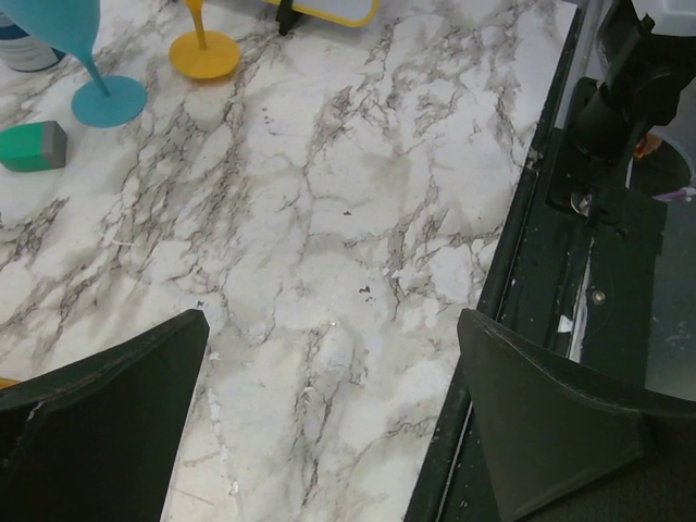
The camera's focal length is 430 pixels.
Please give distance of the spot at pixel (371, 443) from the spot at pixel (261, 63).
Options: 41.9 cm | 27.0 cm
41.9 cm

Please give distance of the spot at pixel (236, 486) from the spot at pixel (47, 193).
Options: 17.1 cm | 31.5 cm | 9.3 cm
31.5 cm

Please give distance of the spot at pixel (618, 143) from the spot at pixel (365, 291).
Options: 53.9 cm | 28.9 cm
28.9 cm

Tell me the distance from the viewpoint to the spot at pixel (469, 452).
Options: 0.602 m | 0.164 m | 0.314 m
0.314 m

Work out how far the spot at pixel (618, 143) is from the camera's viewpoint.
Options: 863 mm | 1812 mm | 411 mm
411 mm

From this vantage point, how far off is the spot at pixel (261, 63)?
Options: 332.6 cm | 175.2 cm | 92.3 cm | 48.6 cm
48.6 cm

